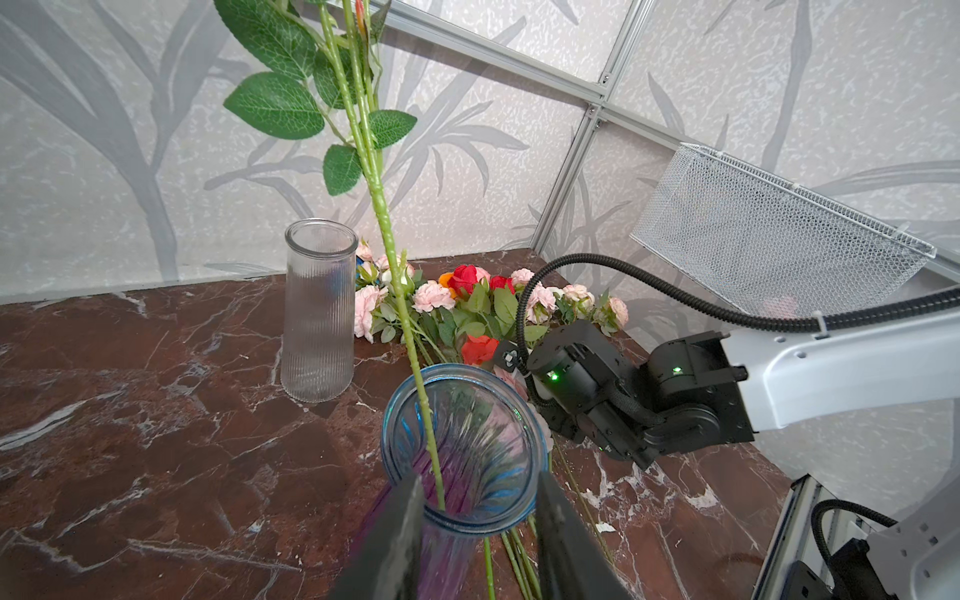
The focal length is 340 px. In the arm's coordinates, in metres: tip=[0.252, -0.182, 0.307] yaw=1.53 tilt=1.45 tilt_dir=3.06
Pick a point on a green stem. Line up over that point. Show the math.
Green stem: pixel (488, 561)
Where the gripper would land: below the image
Gap right in the image ≈ 0.106 m
Gap up in the image ≈ 0.094 m
Image right, in the arm's axes = (cos(yaw), sin(yaw)) = (cos(1.53), sin(1.53)) = (0.041, 0.999)
Image up, in the arm's axes = (-sin(yaw), cos(yaw)) = (-0.999, 0.041)
Move = gap right × image right + gap up × image up = 0.106 × (0.041, 0.999) + 0.094 × (-0.999, 0.041) = (-0.090, 0.110) m
Target = tip + move = (0.252, -0.182) + (-0.090, 0.110) = (0.162, -0.072) m
Length of the move = √((-0.090)² + 0.110²) = 0.142 m
Lined up already (within 0.02 m)? 0.142 ≥ 0.02, so no
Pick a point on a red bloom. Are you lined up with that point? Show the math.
Red bloom: pixel (478, 348)
Where the gripper would land: below the image
Gap right in the image ≈ 0.078 m
Gap up in the image ≈ 0.320 m
Image right, in the arm's axes = (cos(yaw), sin(yaw)) = (cos(1.53), sin(1.53)) = (0.041, 0.999)
Image up, in the arm's axes = (-sin(yaw), cos(yaw)) = (-0.999, 0.041)
Move = gap right × image right + gap up × image up = 0.078 × (0.041, 0.999) + 0.320 × (-0.999, 0.041) = (-0.316, 0.091) m
Target = tip + move = (0.252, -0.182) + (-0.316, 0.091) = (-0.064, -0.091) m
Length of the move = √((-0.316)² + 0.091²) = 0.329 m
Lined up (within 0.02 m)? 0.329 ≥ 0.02, so no
